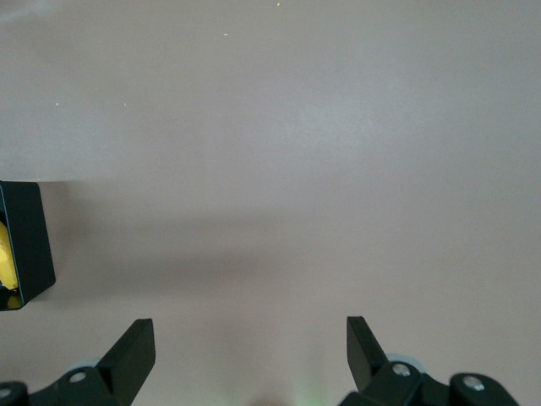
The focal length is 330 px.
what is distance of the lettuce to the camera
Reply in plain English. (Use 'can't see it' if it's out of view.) can't see it
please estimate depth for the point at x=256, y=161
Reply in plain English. The point at x=256, y=161 is at a depth of 65.3 centimeters.
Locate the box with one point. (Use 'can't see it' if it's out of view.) x=26, y=245
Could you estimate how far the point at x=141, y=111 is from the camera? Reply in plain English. The point at x=141, y=111 lies at roughly 64.9 centimeters from the camera.
